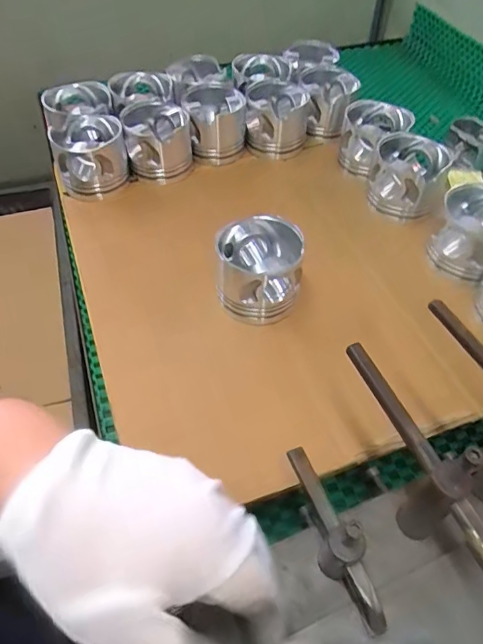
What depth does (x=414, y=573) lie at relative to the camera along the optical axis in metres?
0.297

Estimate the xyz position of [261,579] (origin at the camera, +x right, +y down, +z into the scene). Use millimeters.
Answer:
(9, 113, 212)

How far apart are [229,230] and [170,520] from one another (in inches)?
13.26

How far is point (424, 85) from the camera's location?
1.042 m

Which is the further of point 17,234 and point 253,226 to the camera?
point 17,234

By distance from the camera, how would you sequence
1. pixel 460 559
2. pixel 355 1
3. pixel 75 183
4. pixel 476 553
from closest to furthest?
pixel 476 553, pixel 460 559, pixel 75 183, pixel 355 1

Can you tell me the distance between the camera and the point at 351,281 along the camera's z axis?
0.541 meters

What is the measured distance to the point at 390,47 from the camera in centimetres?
115.5

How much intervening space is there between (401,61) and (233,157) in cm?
64.0

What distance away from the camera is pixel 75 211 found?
0.644m

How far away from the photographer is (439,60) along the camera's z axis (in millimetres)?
1036

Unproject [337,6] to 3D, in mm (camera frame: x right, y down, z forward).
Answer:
(279, -915, 1408)

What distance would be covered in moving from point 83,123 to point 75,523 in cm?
54.6

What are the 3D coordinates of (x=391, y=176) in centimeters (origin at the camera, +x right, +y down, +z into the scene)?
(18.5, -18.0, 59.7)

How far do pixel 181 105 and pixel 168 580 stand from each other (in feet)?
2.095

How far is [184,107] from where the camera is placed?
68.4cm

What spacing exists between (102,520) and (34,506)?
27 mm

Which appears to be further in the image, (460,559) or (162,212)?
(162,212)

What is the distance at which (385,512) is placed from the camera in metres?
0.324

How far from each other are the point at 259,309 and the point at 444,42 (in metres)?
0.896

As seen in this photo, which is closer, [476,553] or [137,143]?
[476,553]

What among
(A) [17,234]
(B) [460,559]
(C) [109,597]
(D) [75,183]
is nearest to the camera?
(C) [109,597]

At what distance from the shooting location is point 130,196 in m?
0.658
